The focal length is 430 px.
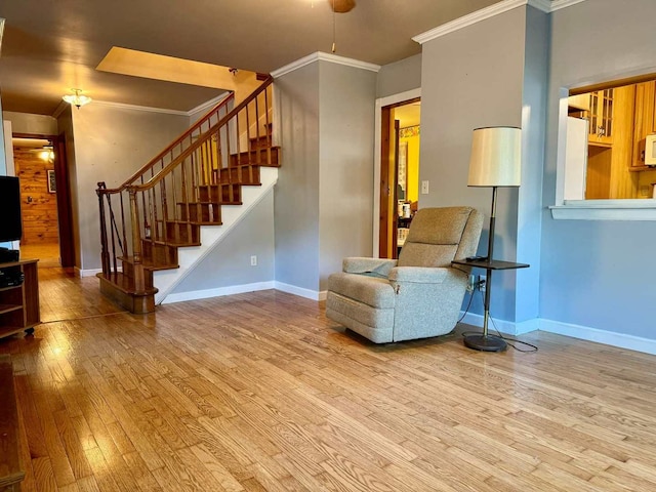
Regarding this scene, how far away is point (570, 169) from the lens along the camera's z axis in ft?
11.1

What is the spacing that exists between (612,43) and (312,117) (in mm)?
2610

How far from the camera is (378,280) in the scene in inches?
123

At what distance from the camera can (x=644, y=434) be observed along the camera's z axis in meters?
1.89

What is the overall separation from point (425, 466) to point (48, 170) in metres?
11.6

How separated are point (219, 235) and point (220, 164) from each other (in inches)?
38.0

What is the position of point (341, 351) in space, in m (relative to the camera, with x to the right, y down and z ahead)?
(0.10, 0.72, 2.99)

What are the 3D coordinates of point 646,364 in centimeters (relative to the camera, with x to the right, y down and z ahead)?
(198, 74, 270)

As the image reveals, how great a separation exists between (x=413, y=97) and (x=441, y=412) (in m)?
3.22

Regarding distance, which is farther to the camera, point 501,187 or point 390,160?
point 390,160

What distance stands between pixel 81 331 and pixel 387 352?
8.06 feet

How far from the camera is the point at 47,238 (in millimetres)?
11156

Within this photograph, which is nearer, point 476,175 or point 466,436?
point 466,436

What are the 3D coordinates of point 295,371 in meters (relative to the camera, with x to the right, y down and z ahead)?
(-0.19, 0.76, 2.62)

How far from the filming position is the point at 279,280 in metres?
5.17

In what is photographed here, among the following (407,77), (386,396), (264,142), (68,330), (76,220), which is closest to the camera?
(386,396)

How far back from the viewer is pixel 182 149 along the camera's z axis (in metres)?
6.57

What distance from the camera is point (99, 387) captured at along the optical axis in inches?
94.7

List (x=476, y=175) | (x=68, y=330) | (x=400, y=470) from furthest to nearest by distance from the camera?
(x=68, y=330) > (x=476, y=175) > (x=400, y=470)

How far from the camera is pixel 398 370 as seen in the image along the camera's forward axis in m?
2.63

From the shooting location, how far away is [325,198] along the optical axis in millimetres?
4516

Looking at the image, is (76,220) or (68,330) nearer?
(68,330)

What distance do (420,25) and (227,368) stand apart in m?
3.04
